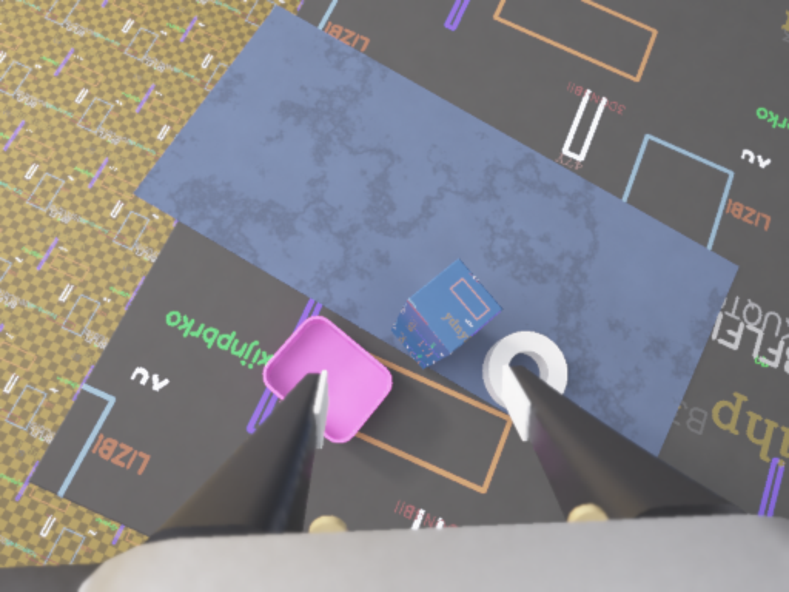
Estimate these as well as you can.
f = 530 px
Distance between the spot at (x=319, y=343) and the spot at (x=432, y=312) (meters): 0.14
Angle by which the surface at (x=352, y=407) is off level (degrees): 0
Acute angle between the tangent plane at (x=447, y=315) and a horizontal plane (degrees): 0
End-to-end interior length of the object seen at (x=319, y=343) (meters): 0.08
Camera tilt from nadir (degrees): 13
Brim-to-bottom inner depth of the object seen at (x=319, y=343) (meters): 0.02
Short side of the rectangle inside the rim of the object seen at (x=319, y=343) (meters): 0.06
